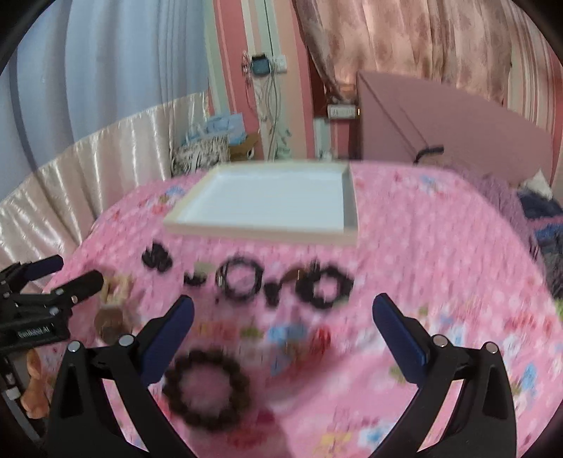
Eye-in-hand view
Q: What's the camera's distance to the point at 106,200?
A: 50.1 cm, roughly.
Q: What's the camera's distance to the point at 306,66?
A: 83.3 cm, roughly.
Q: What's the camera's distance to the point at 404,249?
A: 27.4 cm, roughly.
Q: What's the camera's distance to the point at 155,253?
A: 28.6 cm, roughly.
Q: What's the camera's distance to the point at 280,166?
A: 48.6 cm, roughly.
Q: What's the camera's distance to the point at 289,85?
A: 90.8 cm, roughly.
